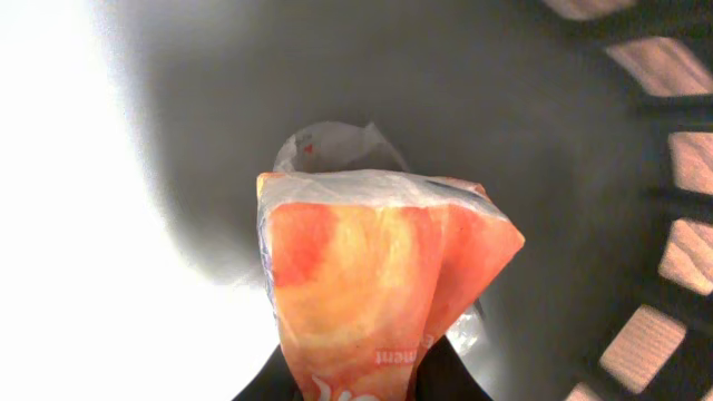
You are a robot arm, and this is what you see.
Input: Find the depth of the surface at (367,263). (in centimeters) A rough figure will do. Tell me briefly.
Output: The depth of the surface at (367,263) is 6 centimeters.
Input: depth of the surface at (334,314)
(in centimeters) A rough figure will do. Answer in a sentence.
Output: From the look of it, the surface at (334,314) is 6 centimeters from the camera.
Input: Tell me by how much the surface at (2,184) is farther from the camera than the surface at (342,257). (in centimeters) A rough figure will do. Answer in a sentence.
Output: The difference in camera distance, the surface at (2,184) minus the surface at (342,257), is 4 centimeters.
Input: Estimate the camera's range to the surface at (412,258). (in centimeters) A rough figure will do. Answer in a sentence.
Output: From the lens, the surface at (412,258) is about 6 centimeters away.
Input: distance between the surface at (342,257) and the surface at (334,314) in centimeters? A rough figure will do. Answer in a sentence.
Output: The real-world distance between the surface at (342,257) and the surface at (334,314) is approximately 1 centimeter.
